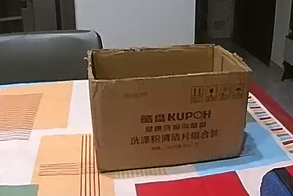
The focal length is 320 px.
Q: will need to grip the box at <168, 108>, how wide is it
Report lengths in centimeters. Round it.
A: 23 cm
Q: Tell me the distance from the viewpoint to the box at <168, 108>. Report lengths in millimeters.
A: 447 mm
